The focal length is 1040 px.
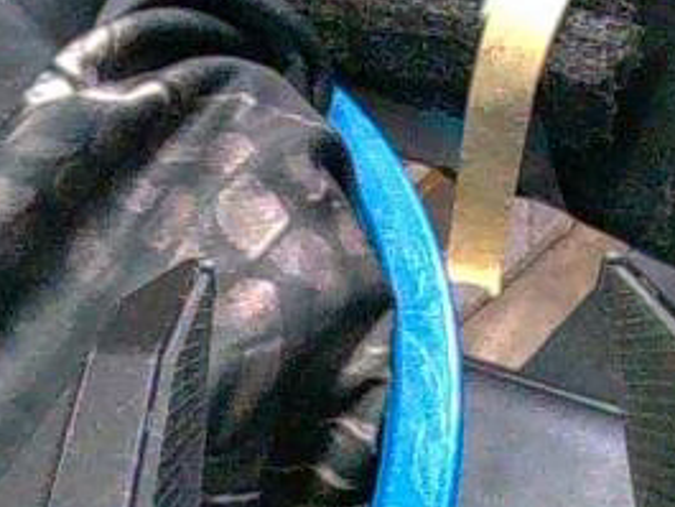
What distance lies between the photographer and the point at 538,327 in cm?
106.7

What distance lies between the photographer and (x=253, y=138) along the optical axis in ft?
0.68

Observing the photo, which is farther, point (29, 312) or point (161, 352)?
point (29, 312)

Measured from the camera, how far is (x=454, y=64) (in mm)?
267

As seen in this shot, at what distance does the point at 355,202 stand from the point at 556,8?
70 mm

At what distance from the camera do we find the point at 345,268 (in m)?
0.21

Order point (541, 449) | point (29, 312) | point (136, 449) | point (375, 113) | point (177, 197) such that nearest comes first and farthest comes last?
point (136, 449), point (29, 312), point (177, 197), point (375, 113), point (541, 449)

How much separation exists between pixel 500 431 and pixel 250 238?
1.239 feet

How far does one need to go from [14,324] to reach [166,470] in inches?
3.92

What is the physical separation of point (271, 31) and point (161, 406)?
6.14 inches

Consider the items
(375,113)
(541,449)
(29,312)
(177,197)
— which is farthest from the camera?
(541,449)

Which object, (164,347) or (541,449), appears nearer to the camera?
(164,347)

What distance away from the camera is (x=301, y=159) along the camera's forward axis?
0.688 feet

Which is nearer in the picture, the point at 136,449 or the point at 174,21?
the point at 136,449

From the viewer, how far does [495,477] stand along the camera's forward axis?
0.53 metres

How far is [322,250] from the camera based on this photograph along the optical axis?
0.672ft

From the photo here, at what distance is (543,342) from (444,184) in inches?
30.34

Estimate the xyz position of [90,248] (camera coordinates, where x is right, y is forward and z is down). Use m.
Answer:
(-0.045, 0.187, -0.001)

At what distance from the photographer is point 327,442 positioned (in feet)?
0.70

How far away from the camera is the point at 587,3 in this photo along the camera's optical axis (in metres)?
0.25

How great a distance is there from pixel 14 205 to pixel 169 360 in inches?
3.85

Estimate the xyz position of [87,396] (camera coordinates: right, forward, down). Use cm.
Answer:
(-2.0, 8.4, 1.1)

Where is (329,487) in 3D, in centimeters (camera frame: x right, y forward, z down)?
(-0.2, 21.2, 4.6)
